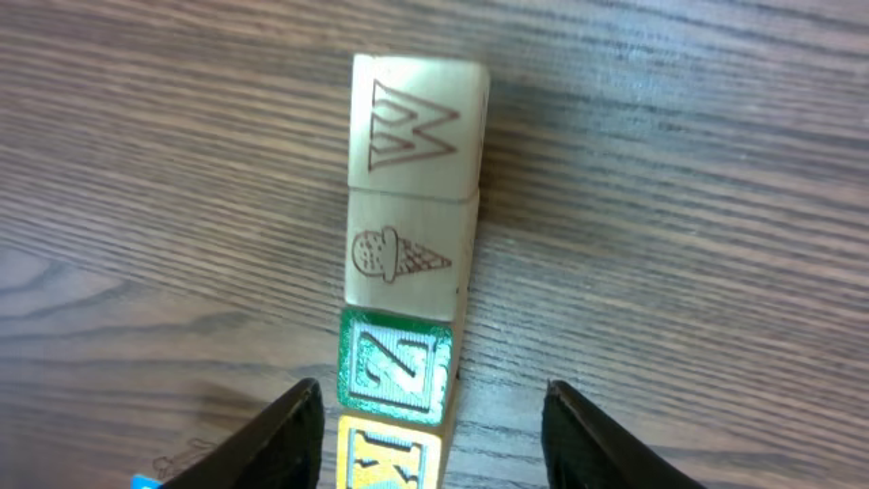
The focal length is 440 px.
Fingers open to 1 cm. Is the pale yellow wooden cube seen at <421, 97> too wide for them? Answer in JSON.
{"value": true}
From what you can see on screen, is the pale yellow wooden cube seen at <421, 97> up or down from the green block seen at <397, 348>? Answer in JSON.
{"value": "up"}
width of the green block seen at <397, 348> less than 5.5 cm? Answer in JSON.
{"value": true}
